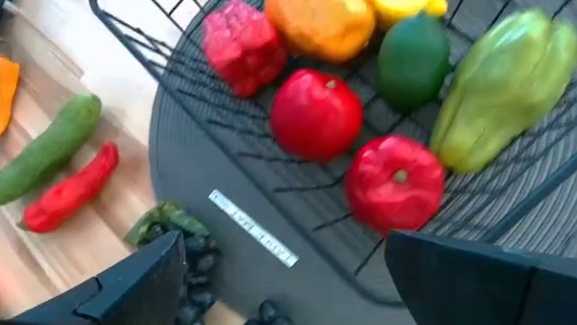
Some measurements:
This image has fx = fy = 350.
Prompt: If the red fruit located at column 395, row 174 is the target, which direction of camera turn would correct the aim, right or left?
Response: Right

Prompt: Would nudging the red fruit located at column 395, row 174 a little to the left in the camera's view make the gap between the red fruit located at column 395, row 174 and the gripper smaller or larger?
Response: Smaller

